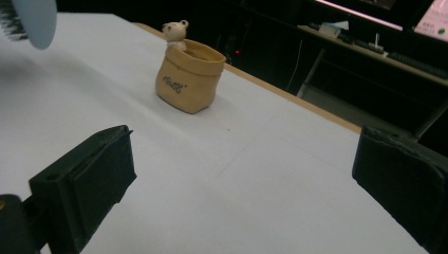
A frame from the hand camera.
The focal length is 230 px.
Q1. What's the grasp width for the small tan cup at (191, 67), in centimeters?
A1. 7.4 cm

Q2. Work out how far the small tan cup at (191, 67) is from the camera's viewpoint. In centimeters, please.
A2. 27.8 cm

